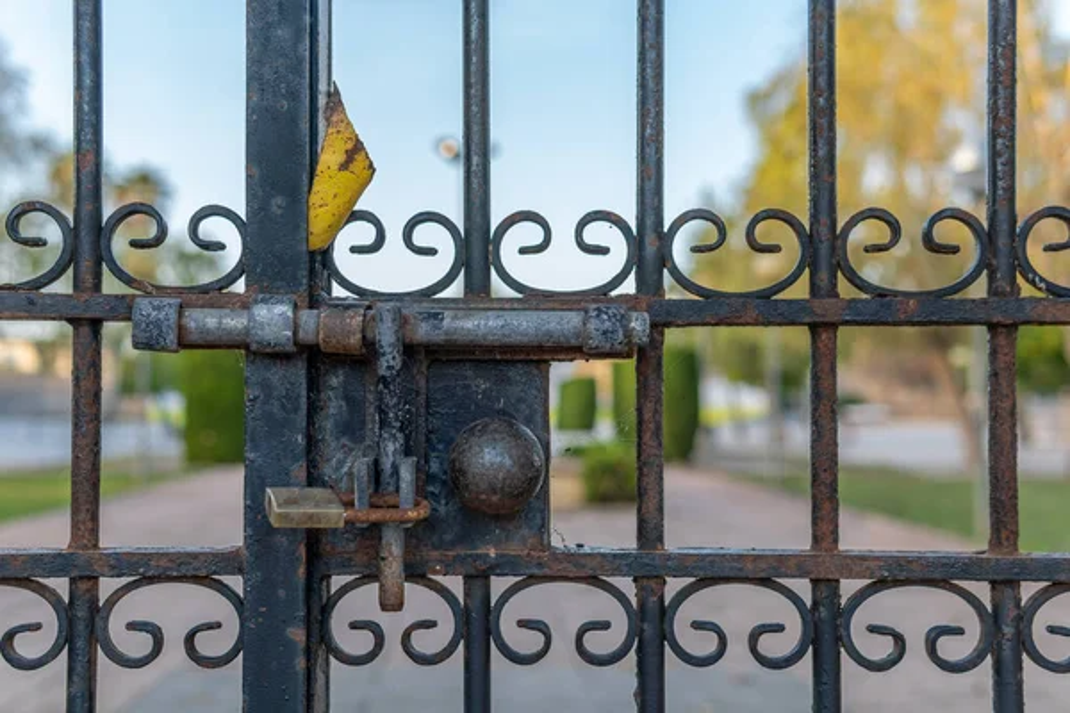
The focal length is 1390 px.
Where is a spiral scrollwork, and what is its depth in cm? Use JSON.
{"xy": [930, 635], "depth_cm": 95.7}
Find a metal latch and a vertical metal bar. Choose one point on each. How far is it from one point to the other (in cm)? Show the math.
Metal latch: at (364, 330), depth: about 94.0 cm
Vertical metal bar: at (389, 450), depth: about 94.0 cm
Gap across the image: about 8.3 cm
Depth gap = 94.0 - 94.0 = 0.0 cm
Distance = sqrt(gap across the image^2 + depth gap^2) = sqrt(8.3^2 + 0.0^2) = 8.3 cm
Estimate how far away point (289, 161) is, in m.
0.957
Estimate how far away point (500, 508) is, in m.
0.947
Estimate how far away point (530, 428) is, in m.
0.957
